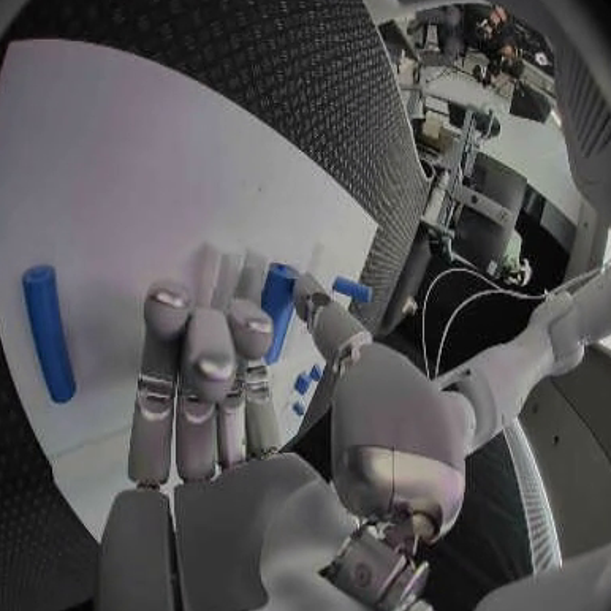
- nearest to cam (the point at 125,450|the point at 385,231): the point at 125,450
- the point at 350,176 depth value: 21 cm
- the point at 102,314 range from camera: 7 cm
